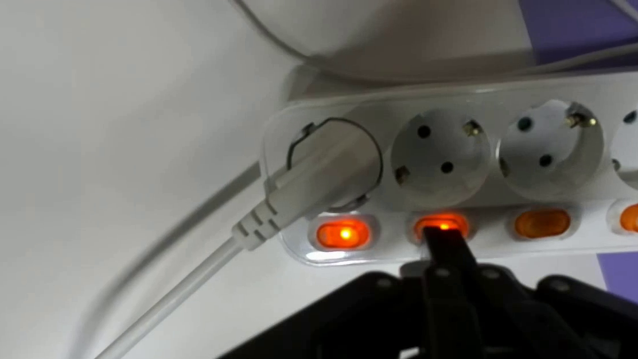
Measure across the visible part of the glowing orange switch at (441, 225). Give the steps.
Physical size ≈ 2.3 cm
Edge pixels: (414, 226), (468, 225)
Apparent size = sqrt((468 - 414)^2 + (226 - 225)^2) = 54 px
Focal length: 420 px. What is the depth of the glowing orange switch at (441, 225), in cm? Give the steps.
Depth = focal length * physical size / apparent size = 420 * 2.3 / 54 = 17.9 cm
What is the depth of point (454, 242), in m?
0.15
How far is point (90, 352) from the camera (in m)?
0.26
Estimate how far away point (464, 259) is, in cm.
14.0
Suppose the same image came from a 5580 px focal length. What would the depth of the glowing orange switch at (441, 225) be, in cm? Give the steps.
Depth = focal length * physical size / apparent size = 5580 * 2.3 / 54 = 237.7 cm
